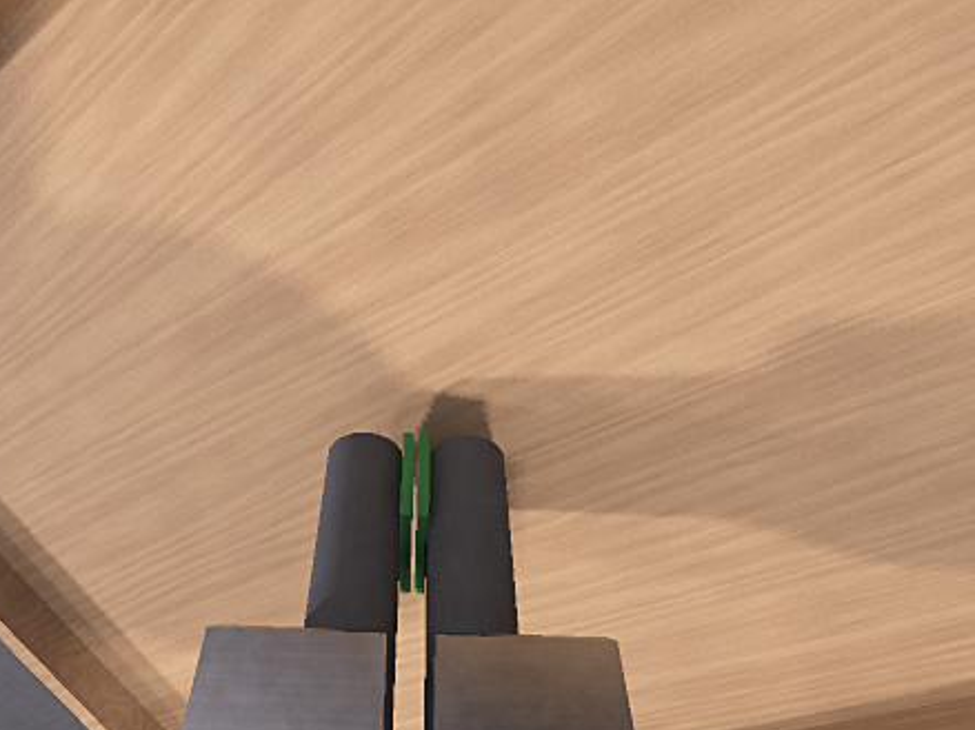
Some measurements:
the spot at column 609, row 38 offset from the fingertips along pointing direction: 2.0 cm
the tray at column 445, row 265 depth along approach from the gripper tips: 1.6 cm
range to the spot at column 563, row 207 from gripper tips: 5.4 cm
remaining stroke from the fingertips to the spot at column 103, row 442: 2.0 cm
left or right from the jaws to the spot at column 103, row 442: Left
